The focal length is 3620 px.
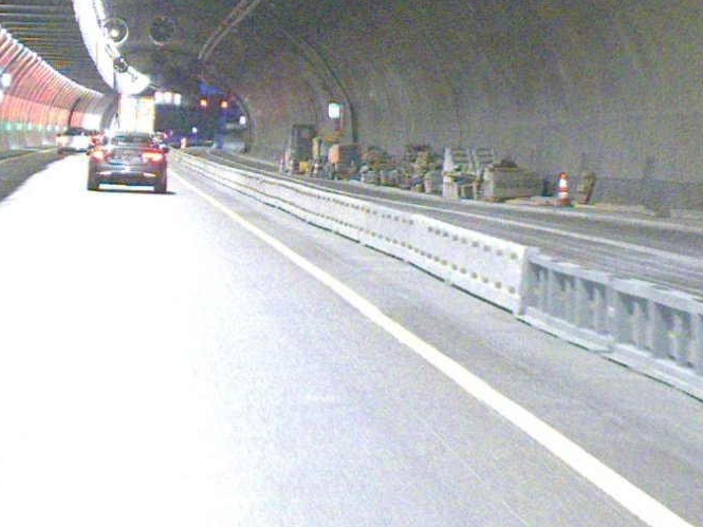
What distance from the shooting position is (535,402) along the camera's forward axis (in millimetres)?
19763

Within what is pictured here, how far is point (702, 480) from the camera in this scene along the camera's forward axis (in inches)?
617

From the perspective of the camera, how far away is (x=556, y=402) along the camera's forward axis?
63.9 feet

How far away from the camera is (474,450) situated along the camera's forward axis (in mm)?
16932

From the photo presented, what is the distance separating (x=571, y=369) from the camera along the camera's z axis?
22417 mm

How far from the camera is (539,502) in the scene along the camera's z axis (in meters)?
14.6

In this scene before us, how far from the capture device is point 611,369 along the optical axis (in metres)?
22.8

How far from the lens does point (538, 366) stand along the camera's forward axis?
2265cm
